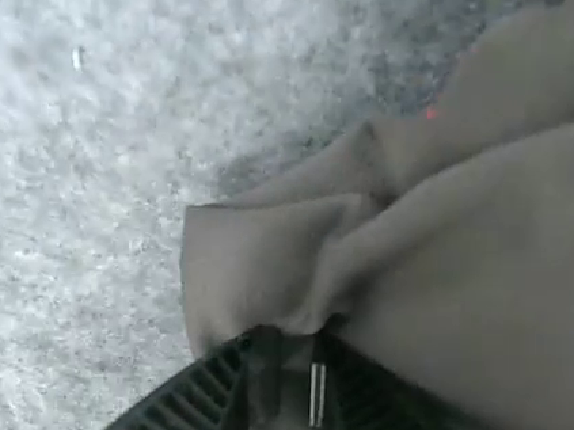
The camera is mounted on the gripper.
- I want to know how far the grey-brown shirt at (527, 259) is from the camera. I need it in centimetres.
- 11.0 cm
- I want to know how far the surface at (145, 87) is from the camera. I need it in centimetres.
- 12.6 cm
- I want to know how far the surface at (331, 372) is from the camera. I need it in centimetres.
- 11.5 cm
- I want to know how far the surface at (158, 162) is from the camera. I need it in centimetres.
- 13.4 cm
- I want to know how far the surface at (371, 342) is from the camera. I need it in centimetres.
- 12.2 cm
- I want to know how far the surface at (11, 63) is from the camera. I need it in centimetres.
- 12.8 cm
